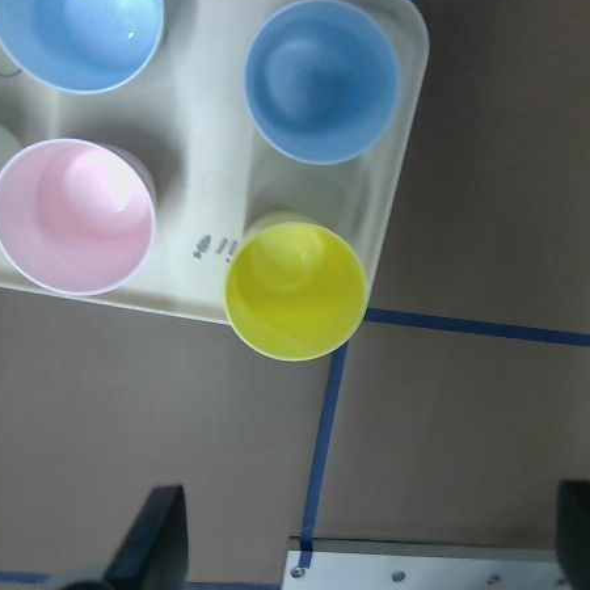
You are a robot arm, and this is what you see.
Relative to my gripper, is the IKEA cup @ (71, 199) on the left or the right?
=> Left.
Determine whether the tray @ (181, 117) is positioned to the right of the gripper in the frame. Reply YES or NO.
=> NO.
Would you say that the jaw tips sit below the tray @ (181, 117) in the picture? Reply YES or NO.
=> YES.
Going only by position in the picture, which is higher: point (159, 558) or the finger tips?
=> The finger tips.
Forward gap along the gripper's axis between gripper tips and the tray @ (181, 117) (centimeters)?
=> Around 22.0 cm.
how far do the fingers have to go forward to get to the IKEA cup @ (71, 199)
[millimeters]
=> Around 216 mm.
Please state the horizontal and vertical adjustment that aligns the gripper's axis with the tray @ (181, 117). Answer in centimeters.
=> Left: 9.8 cm, then up: 13.0 cm.
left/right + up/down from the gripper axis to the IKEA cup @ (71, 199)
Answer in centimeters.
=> Left: 16.5 cm, then up: 8.0 cm.
